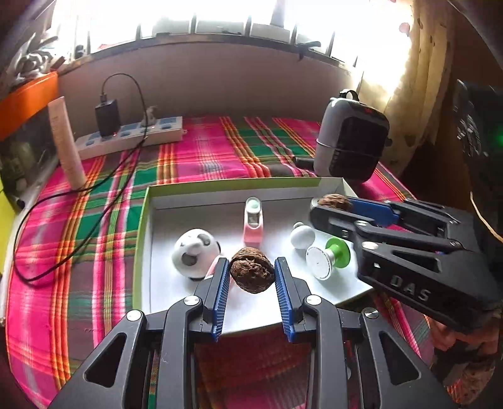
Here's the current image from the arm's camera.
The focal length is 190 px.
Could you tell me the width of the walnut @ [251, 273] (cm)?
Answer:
2.4 centimeters
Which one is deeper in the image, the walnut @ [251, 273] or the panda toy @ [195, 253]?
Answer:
the panda toy
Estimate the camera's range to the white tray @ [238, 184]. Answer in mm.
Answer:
207 millimeters
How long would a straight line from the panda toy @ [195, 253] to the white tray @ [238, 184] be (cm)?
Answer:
9.0 centimeters
